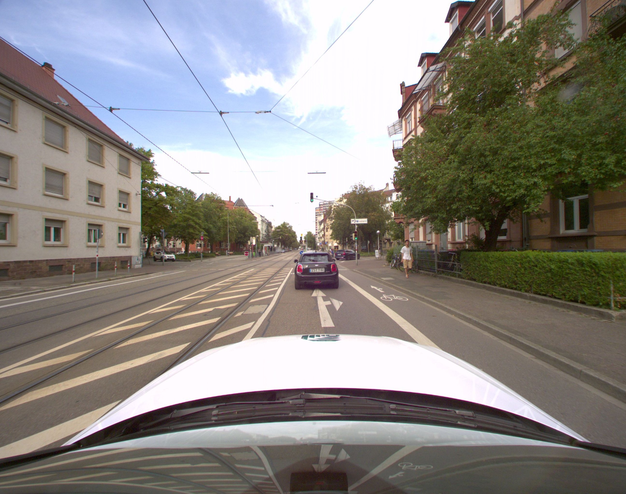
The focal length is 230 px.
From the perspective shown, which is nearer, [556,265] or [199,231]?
[556,265]

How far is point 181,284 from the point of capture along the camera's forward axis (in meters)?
11.2

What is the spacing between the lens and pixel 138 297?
8166 millimetres

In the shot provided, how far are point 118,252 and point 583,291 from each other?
85.8ft

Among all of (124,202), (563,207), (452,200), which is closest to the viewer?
(452,200)

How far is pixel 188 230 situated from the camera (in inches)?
1571

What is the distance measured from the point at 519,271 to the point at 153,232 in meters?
69.0

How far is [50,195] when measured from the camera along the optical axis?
14078mm

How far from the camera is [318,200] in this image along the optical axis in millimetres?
21595

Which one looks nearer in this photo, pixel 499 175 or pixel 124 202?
pixel 499 175

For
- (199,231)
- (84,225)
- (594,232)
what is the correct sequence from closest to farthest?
1. (594,232)
2. (84,225)
3. (199,231)

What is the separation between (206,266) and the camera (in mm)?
24396

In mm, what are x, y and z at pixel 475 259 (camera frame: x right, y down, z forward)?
(5406, 462, 7983)

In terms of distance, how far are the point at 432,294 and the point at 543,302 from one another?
2445mm

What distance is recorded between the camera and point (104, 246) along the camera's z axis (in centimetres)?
1796

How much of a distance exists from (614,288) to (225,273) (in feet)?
55.1

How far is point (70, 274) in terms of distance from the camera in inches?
599

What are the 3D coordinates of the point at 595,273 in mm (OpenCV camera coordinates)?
(5405, 544, 4552)

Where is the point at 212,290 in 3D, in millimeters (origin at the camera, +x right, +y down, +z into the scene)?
(-4142, 1751, 9283)

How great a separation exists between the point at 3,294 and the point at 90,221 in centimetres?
914

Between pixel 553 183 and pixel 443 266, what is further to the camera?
pixel 443 266

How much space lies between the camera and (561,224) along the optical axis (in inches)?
396

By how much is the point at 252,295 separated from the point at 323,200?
1497cm
